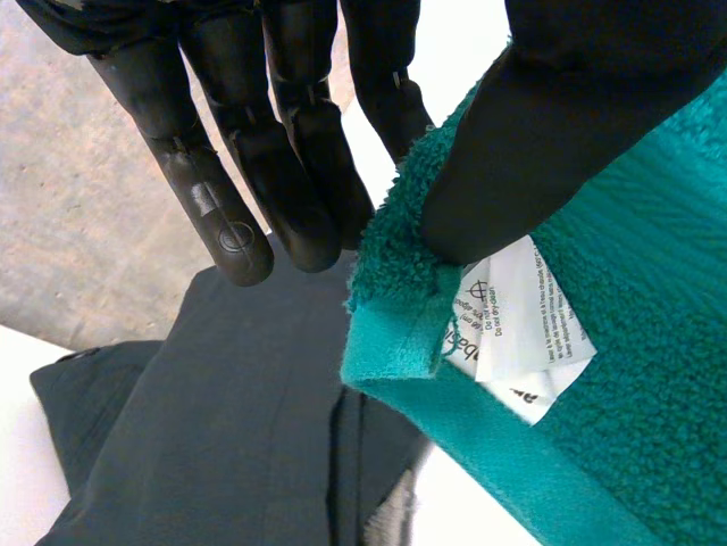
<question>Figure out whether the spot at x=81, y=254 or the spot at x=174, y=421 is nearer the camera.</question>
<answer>spot at x=174, y=421</answer>
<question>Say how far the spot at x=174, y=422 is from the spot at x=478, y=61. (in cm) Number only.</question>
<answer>32.3</answer>
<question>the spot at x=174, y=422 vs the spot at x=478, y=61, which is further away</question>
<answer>spot at x=478, y=61</answer>
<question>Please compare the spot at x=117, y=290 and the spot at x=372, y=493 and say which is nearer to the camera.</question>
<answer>spot at x=372, y=493</answer>
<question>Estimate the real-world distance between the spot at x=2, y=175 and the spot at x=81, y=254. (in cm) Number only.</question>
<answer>11.1</answer>
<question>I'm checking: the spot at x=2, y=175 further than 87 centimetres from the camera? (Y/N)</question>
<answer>N.</answer>
